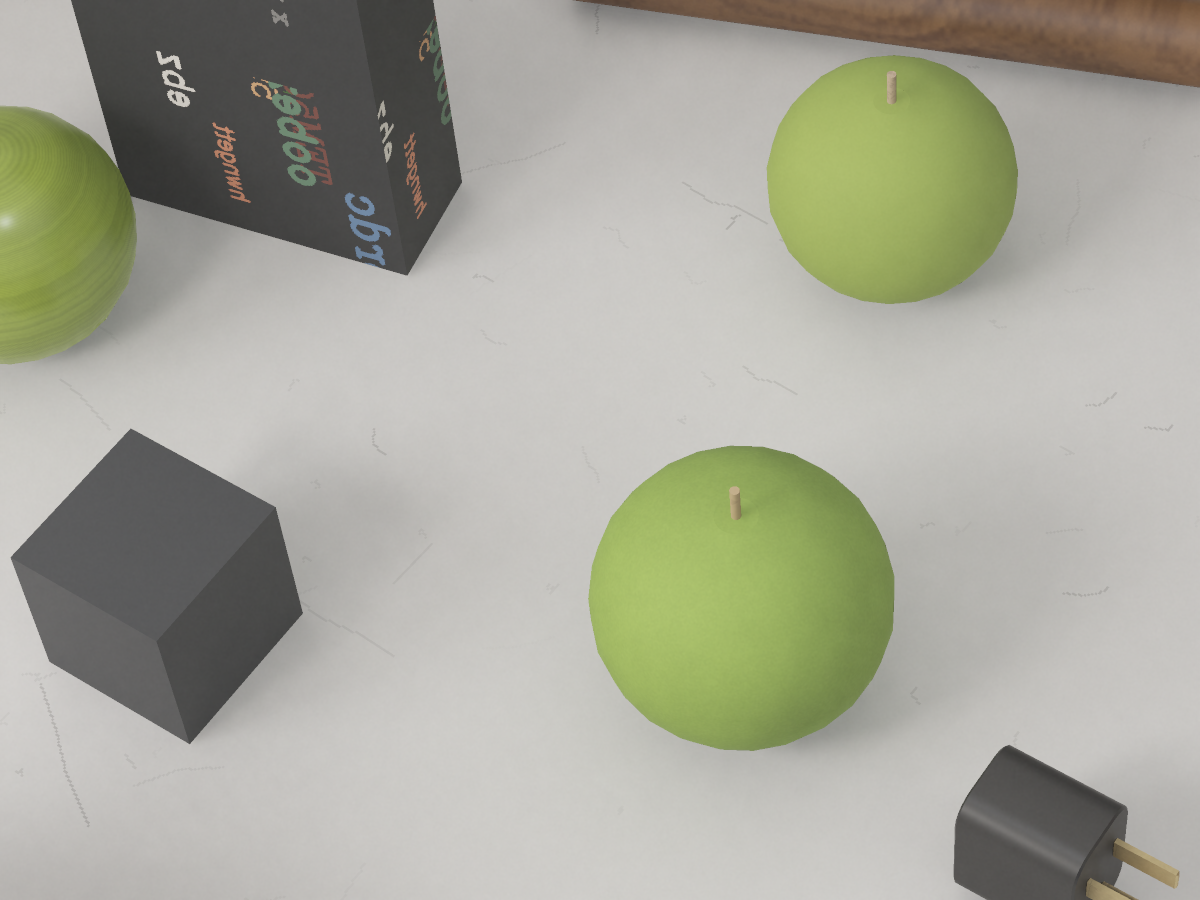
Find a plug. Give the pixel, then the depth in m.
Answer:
(1044, 836), 0.767 m

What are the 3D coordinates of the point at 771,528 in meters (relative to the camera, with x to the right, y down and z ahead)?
(0.041, 0.019, 0.787)

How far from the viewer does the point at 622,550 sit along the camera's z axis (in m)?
0.798

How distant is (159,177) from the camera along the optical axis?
94.5 centimetres

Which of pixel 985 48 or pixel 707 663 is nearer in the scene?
pixel 707 663

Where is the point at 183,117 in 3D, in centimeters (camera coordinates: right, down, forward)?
(-11.6, -9.2, 91.7)

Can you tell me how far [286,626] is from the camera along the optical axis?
33.92 inches

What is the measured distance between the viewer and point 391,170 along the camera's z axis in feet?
2.951

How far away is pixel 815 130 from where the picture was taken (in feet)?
2.882

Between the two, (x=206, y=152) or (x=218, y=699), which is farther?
(x=206, y=152)

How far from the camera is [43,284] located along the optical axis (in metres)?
0.881

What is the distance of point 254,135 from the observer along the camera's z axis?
91.0 centimetres

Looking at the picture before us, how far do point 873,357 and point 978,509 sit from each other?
58mm

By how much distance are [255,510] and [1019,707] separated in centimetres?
19.8

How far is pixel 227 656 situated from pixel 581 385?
0.131 metres

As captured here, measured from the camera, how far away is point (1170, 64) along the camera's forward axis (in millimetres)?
940

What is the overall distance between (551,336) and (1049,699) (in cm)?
17.8
